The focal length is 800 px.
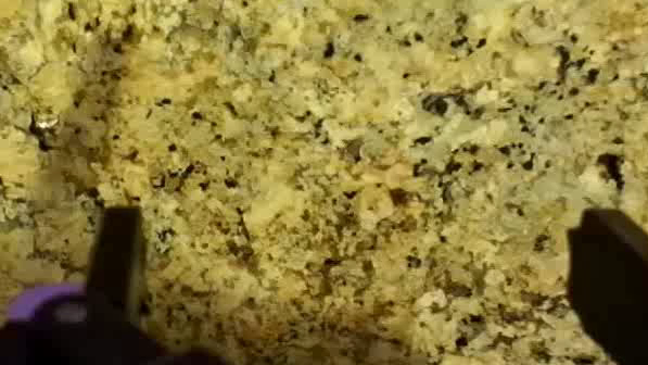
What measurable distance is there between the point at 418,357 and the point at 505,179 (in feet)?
0.407

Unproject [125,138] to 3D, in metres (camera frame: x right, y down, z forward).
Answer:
(-0.118, -0.026, 0.464)

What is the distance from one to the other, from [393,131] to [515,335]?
144mm

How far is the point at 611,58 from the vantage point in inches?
17.08

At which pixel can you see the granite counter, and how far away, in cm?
[272, 88], 44.8 cm

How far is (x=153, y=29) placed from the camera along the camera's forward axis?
0.440m

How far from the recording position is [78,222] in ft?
1.590

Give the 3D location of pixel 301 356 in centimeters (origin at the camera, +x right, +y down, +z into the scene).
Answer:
(-1.5, 11.0, 50.6)

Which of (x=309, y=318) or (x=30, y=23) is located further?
(x=309, y=318)

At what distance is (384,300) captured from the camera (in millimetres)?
489

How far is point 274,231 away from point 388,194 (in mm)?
71

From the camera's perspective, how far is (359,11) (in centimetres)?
43.1

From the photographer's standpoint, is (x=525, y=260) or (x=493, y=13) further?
(x=525, y=260)

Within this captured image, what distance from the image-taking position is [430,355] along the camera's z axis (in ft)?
1.640

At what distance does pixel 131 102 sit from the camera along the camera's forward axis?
0.455m

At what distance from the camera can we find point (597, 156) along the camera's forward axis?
452mm

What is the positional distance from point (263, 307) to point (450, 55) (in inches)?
7.45

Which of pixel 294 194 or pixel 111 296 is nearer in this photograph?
pixel 111 296
